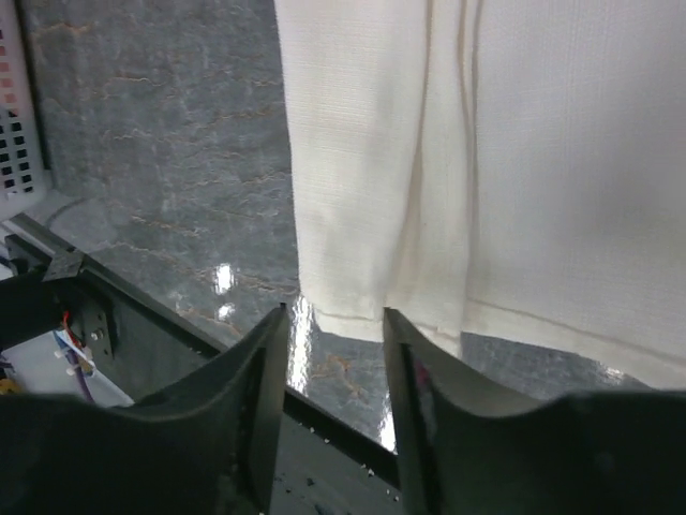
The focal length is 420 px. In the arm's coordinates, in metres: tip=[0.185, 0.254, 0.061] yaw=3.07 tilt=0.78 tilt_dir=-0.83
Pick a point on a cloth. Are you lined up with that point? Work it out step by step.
Cloth: at (489, 147)
Spot straight below the gripper: (385, 283)
Gap right in the image ≈ 0.033 m
Gap up in the image ≈ 0.056 m
Image right, in the arm's axes = (cos(yaw), sin(yaw)) = (cos(3.07), sin(3.07)) = (-0.997, 0.072)
Image up, in the arm's axes = (-sin(yaw), cos(yaw)) = (-0.072, -0.997)
Move = gap right × image right + gap up × image up = 0.033 × (-0.997, 0.072) + 0.056 × (-0.072, -0.997) = (-0.037, -0.053) m
Goal = tip + move = (0.185, 0.254) + (-0.037, -0.053) = (0.148, 0.201) m
Distance to move = √((-0.037)² + (-0.053)²) = 0.065 m
Lined up (within 0.02 m)? 0.065 ≥ 0.02, so no
